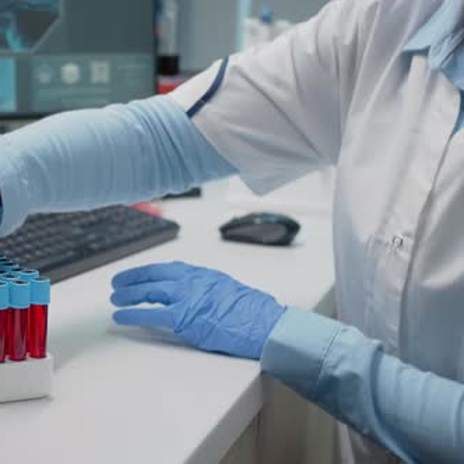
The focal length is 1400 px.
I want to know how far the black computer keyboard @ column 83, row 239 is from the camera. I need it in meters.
1.703 meters
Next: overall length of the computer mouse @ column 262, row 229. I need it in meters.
0.103 meters
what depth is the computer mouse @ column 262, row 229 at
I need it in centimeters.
184.3 centimeters
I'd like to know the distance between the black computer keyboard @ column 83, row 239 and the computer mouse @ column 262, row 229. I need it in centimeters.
27.7 centimeters
